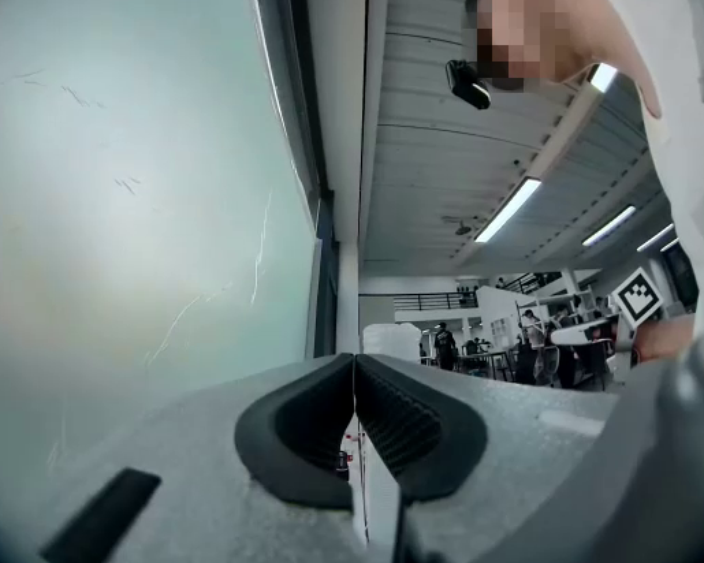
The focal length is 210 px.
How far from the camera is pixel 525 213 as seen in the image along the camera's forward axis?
8.047ft

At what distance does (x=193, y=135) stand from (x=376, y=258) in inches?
145.19

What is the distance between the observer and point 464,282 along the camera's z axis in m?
4.52

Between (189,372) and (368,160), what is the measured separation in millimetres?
1846

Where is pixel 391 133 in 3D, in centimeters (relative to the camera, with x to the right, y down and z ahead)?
(35.5, -130.0, 152.1)

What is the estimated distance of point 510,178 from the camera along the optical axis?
1874mm

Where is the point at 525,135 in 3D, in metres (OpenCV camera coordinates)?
(1.700, -1.353, 1.335)

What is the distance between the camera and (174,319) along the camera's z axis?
0.989ft

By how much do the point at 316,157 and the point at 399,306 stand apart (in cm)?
405.6

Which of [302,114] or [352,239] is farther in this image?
[352,239]

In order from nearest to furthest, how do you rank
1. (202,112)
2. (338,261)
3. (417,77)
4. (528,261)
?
1. (202,112)
2. (417,77)
3. (338,261)
4. (528,261)

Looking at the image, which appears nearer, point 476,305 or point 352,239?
point 352,239

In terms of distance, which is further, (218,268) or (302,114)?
(302,114)

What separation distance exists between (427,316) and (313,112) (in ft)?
14.85

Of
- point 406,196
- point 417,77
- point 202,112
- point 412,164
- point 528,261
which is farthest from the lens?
point 528,261

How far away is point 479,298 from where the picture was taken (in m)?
4.43

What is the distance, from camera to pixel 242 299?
1.809 ft

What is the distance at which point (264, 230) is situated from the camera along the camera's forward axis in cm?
67.1

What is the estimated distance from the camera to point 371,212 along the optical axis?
8.537 ft

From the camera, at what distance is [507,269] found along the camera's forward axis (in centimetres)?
394.6

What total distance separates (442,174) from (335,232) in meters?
1.45

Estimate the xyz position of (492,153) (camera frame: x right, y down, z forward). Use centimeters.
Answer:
(144.1, -125.6, 160.1)

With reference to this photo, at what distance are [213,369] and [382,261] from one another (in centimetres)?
373.7
